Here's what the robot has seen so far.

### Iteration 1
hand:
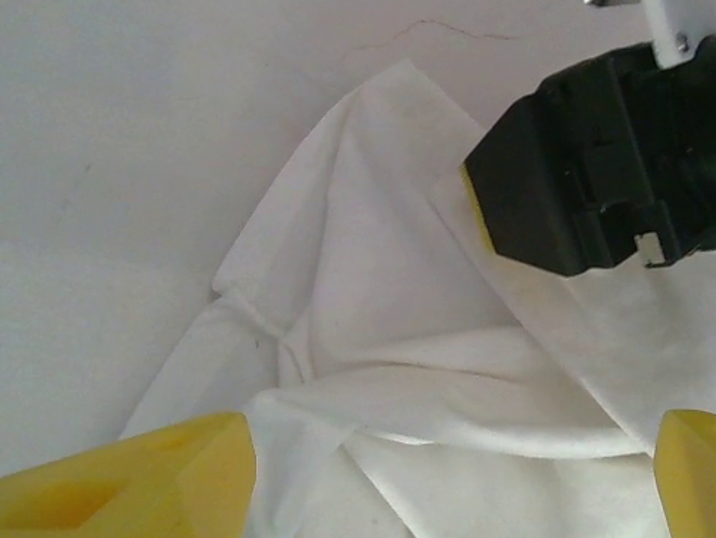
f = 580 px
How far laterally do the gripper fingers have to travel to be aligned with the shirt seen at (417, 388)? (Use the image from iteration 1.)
Left by 0.012 metres.

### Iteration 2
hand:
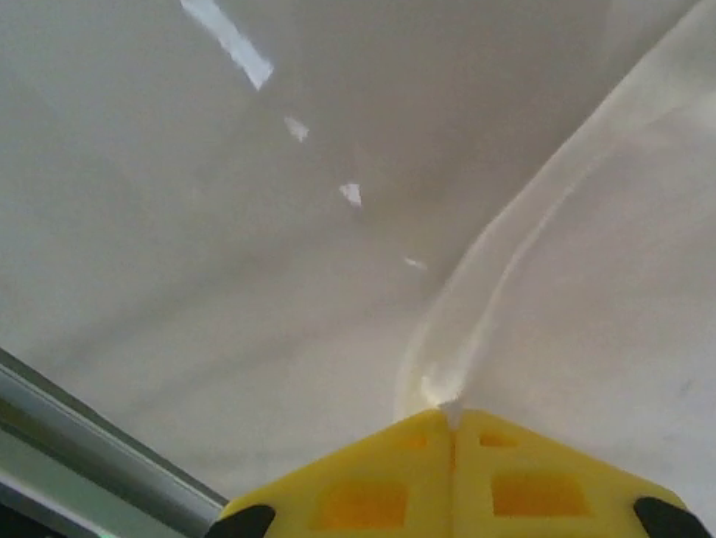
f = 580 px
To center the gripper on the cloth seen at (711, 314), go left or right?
Right.
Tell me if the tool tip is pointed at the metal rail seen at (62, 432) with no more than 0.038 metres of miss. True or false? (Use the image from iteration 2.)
False.
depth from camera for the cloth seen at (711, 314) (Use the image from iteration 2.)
0.109 metres.
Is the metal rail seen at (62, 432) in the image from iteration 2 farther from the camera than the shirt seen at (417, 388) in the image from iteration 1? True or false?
False.
